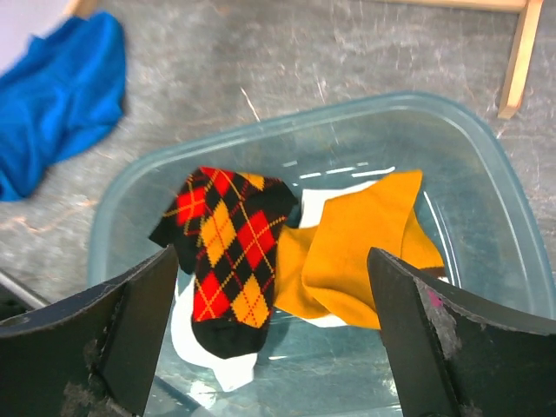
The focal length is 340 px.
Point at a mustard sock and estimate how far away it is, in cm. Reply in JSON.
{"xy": [356, 252], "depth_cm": 29.9}
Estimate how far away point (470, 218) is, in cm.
30.1
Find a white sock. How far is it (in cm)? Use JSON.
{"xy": [216, 369], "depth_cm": 30.8}
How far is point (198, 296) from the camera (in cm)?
30.3
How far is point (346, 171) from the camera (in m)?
0.36
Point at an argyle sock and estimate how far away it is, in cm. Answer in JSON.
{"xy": [228, 252], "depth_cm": 31.5}
